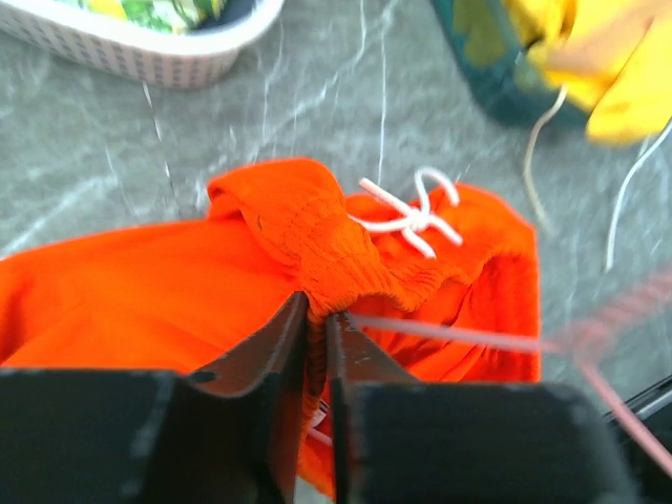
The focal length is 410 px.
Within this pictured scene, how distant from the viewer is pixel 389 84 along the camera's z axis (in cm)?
38.1

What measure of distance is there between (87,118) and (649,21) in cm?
42.5

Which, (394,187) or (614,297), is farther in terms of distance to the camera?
(614,297)

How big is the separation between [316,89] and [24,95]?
21.2 cm

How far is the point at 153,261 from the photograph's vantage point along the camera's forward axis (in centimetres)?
26.0

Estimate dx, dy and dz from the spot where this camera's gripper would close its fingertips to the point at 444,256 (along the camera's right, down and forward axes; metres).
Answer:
(0.081, -0.016, 0.133)

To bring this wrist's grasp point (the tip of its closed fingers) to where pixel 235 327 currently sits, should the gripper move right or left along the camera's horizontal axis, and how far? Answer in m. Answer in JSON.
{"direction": "left", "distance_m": 0.052}

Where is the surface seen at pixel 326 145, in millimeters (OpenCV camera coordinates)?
(-7, -92, 347)

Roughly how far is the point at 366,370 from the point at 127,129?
287 mm

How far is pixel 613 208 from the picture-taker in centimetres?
46.1

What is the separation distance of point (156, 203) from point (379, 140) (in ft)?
0.637

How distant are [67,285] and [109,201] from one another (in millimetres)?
63

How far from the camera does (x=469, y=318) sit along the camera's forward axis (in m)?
0.312

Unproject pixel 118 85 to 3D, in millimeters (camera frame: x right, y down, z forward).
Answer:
(-158, -123, 297)

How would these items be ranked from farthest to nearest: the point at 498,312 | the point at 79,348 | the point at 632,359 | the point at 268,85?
the point at 632,359, the point at 268,85, the point at 498,312, the point at 79,348

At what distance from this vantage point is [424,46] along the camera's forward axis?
404 mm

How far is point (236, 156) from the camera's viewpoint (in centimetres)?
31.8

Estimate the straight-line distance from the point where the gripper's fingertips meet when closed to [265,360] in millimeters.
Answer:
64

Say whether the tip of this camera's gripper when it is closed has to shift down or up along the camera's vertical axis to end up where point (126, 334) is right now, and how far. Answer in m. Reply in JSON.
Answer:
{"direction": "down", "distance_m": 0.030}

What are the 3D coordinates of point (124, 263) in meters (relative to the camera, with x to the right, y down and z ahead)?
(-0.134, 0.005, 0.261)

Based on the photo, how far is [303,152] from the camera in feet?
1.112

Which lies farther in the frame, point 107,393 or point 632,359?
point 632,359

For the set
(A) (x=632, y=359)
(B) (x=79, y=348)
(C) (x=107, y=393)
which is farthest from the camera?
(A) (x=632, y=359)

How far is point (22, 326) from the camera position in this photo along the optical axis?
0.246 metres

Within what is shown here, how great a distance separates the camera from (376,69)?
379 mm

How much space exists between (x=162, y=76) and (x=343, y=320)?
0.820ft

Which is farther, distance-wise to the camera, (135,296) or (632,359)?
(632,359)
